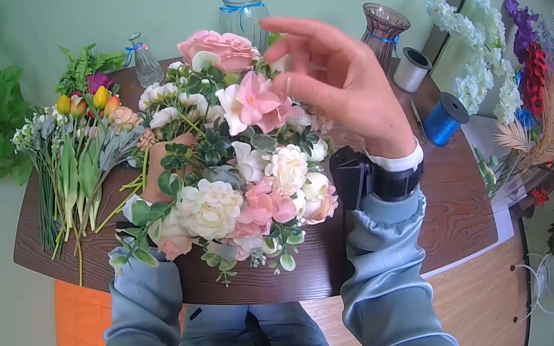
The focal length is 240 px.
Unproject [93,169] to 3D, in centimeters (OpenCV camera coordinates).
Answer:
(-34.1, -0.6, 34.3)

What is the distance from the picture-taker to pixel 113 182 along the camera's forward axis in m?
0.374

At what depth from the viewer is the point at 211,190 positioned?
15.1 cm

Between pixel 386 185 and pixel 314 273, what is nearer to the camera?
pixel 386 185

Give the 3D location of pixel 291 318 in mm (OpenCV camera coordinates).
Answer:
(39, 330, 461)

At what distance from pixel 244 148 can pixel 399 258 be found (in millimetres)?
222

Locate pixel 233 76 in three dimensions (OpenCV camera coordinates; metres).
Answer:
(-0.035, -0.081, 0.183)

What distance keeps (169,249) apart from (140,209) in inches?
1.54

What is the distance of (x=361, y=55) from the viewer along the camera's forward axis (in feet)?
0.510

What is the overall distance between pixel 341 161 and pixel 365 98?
7.3 centimetres

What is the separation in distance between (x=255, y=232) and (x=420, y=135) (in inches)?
18.90

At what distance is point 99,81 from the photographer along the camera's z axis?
0.383 metres

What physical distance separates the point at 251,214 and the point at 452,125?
0.507 metres

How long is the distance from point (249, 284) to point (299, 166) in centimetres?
22.6

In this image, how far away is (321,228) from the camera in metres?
0.369

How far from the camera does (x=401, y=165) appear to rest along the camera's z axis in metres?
0.196

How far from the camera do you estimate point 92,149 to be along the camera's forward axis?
0.368 meters

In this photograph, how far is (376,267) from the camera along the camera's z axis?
0.253 metres

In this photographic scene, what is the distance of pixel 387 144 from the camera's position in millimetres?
189
